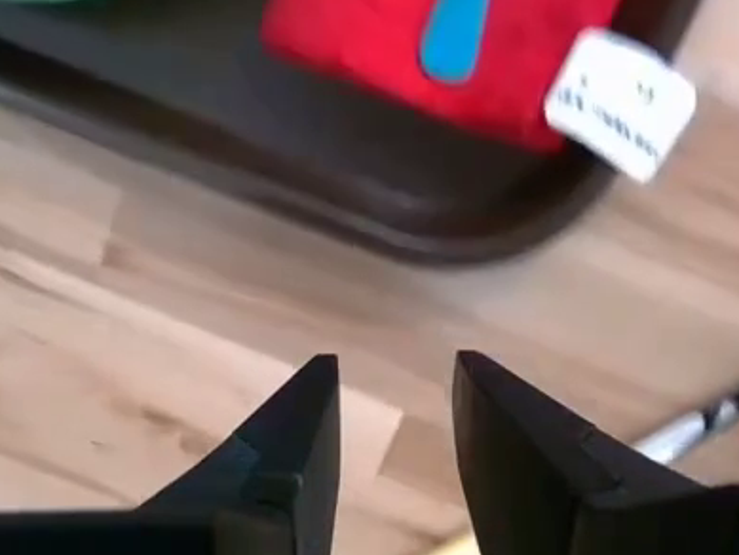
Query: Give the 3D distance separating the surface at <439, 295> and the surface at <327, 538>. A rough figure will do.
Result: Around 18 centimetres
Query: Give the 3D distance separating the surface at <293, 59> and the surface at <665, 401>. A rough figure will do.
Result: Around 21 centimetres
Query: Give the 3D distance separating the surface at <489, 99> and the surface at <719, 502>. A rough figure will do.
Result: Around 19 centimetres
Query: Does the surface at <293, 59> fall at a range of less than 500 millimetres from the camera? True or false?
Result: True
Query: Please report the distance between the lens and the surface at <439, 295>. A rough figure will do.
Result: Around 26 centimetres
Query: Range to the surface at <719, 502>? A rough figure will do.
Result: Around 4 centimetres
